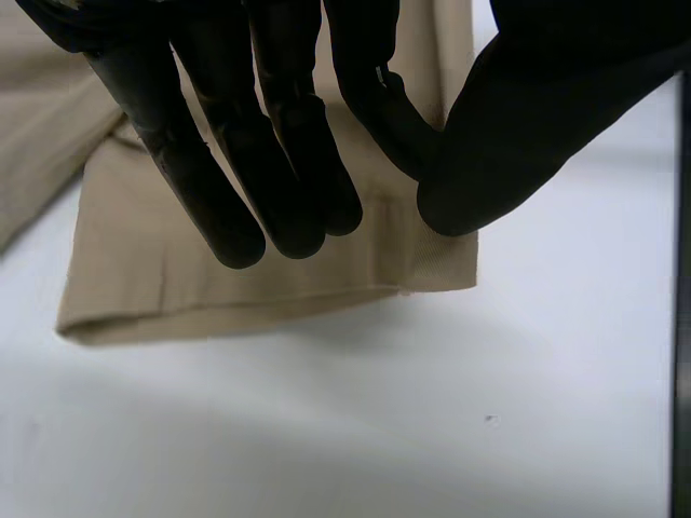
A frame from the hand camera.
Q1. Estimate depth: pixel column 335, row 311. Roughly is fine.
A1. 0.35 meters

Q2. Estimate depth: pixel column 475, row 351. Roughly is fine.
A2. 0.33 meters

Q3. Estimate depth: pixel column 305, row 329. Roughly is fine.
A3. 0.35 meters

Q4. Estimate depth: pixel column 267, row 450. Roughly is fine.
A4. 0.32 meters

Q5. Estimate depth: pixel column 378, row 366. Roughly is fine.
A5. 0.33 meters

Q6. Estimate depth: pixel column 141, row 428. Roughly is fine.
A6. 0.33 meters

